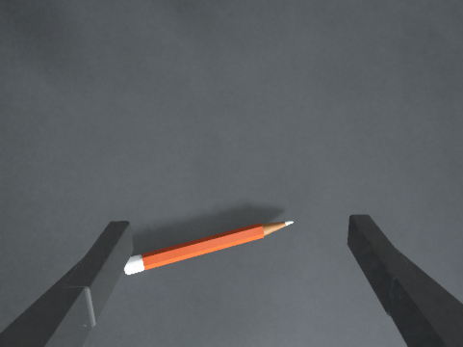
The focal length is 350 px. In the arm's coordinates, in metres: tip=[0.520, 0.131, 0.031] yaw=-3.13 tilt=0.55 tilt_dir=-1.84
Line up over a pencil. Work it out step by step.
Pencil: pixel (200, 246)
Spot straight below the gripper: (222, 235)
Gap right in the picture ≈ -0.013 m
Gap up in the picture ≈ -0.006 m
Picture right, in the arm's axes = (cos(yaw), sin(yaw)) = (cos(-3.13), sin(-3.13)) = (-1.000, -0.012)
Picture up, in the arm's axes = (-sin(yaw), cos(yaw)) = (0.012, -1.000)
Move = gap right × picture right + gap up × picture up = -0.013 × (-1.000, -0.012) + (-0.006) × (0.012, -1.000) = (0.013, 0.006) m
Target = tip + move = (0.520, 0.131) + (0.013, 0.006) = (0.533, 0.137) m
Distance to move = √(0.013² + 0.006²) = 0.014 m
Already lined up (within 0.02 m)? 0.014 < 0.02, so yes
